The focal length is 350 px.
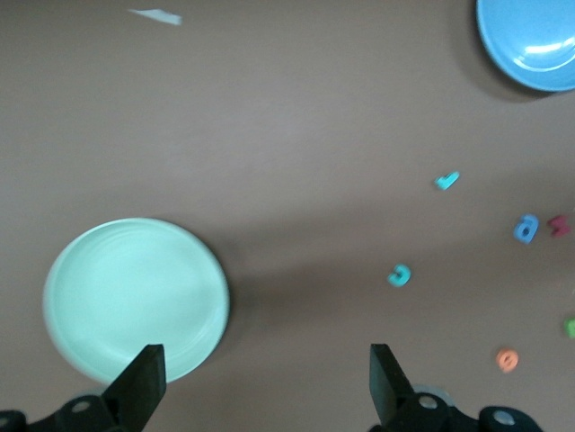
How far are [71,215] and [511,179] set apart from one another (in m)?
0.54

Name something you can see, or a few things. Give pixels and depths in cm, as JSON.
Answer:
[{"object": "blue plate", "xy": [530, 41], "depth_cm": 41.6}, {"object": "green plate", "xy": [135, 292], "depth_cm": 40.8}]

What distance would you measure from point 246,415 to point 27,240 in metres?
0.34

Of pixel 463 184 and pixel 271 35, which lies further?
pixel 463 184

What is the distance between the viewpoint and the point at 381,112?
41.6 cm

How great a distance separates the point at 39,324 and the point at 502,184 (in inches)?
23.37

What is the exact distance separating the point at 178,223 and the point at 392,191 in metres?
0.26

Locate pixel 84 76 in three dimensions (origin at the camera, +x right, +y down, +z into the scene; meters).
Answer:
(-0.229, -0.159, 0.382)

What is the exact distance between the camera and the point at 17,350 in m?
0.41

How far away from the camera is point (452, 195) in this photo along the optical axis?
1.430ft

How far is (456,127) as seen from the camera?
42.6 centimetres

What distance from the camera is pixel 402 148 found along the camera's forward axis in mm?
423

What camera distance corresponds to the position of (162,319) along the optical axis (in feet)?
1.36

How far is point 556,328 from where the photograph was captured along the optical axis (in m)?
0.47

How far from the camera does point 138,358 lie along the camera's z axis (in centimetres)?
13.4

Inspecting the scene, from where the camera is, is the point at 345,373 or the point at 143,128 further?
the point at 345,373

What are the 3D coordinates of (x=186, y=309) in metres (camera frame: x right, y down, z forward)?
(-0.124, 0.106, 0.415)
